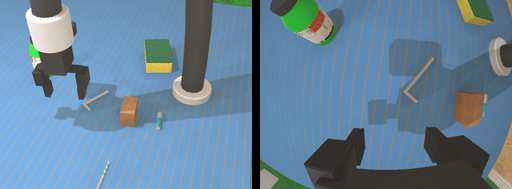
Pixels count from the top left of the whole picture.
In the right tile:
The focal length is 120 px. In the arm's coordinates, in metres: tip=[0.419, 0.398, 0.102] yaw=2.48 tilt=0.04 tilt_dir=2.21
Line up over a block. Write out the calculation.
Block: pixel (468, 108)
Going straight down, the gripper lands at: (390, 118)
Gap right in the image: about 0.116 m
Gap up in the image: about 0.019 m
Image right, in the arm's axes = (cos(yaw), sin(yaw)) = (cos(2.48), sin(2.48)) = (-0.789, 0.614)
Image up, in the arm's axes = (-sin(yaw), cos(yaw)) = (-0.614, -0.789)
Move = gap right * image right + gap up * image up = 0.116 * (-0.789, 0.614) + 0.019 * (-0.614, -0.789) = (-0.103, 0.056) m
New position = tip + move = (0.419, 0.398) + (-0.103, 0.056) = (0.316, 0.454) m
Length of the move = sqrt((-0.103)^2 + 0.056^2) = 0.117 m
Lined up to begin with (within 0.02 m)? 0.117 >= 0.02, so no
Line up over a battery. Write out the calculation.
Battery: pixel (484, 105)
Going straight down, the gripper lands at: (390, 118)
Gap right in the image: about 0.191 m
Gap up in the image: about 0.013 m
Image right, in the arm's axes = (cos(yaw), sin(yaw)) = (cos(2.48), sin(2.48)) = (-0.789, 0.614)
Image up, in the arm's axes = (-sin(yaw), cos(yaw)) = (-0.614, -0.789)
Move = gap right * image right + gap up * image up = 0.191 * (-0.789, 0.614) + 0.013 * (-0.614, -0.789) = (-0.159, 0.107) m
New position = tip + move = (0.419, 0.398) + (-0.159, 0.107) = (0.260, 0.505) m
Length of the move = sqrt((-0.159)^2 + 0.107^2) = 0.192 m
Lined up to begin with (within 0.02 m)? 0.192 >= 0.02, so no
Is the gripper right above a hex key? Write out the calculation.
Hex key: pixel (415, 80)
Going straight down, the gripper lands at: (390, 118)
Gap right in the image: about 0.036 m
Gap up in the image: about 0.057 m
Image right, in the arm's axes = (cos(yaw), sin(yaw)) = (cos(2.48), sin(2.48)) = (-0.789, 0.614)
Image up, in the arm's axes = (-sin(yaw), cos(yaw)) = (-0.614, -0.789)
Move = gap right * image right + gap up * image up = 0.036 * (-0.789, 0.614) + 0.057 * (-0.614, -0.789) = (-0.063, -0.023) m
New position = tip + move = (0.419, 0.398) + (-0.063, -0.023) = (0.356, 0.375) m
Length of the move = sqrt((-0.063)^2 + (-0.023)^2) = 0.067 m
Lined up (within 0.02 m)? 0.067 >= 0.02, so no
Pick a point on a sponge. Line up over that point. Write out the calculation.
Sponge: pixel (474, 8)
Going straight down, the gripper lands at: (390, 118)
Gap right in the image: about 0.148 m
Gap up in the image: about 0.190 m
Image right, in the arm's axes = (cos(yaw), sin(yaw)) = (cos(2.48), sin(2.48)) = (-0.789, 0.614)
Image up, in the arm's axes = (-sin(yaw), cos(yaw)) = (-0.614, -0.789)
Move = gap right * image right + gap up * image up = 0.148 * (-0.789, 0.614) + 0.190 * (-0.614, -0.789) = (-0.233, -0.059) m
New position = tip + move = (0.419, 0.398) + (-0.233, -0.059) = (0.186, 0.339) m
Length of the move = sqrt((-0.233)^2 + (-0.059)^2) = 0.240 m
Lined up to begin with (within 0.02 m)? 0.240 >= 0.02, so no
